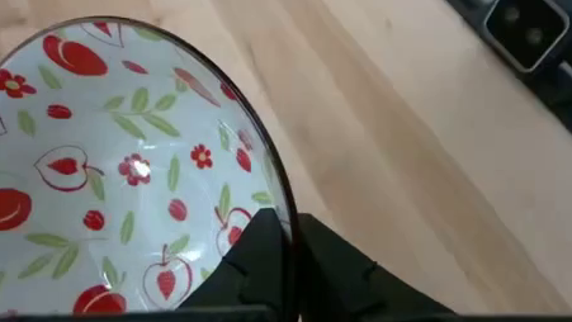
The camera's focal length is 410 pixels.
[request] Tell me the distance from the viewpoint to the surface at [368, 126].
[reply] 10.0 in
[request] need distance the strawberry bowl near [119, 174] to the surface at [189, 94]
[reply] 1.9 in
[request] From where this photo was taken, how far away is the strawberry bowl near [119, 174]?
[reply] 6.0 in
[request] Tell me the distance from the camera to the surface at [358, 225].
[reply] 9.1 in
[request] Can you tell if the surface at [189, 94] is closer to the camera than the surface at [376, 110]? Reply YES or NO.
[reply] YES
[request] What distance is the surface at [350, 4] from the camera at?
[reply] 11.5 in
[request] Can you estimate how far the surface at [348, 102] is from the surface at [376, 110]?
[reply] 0.7 in
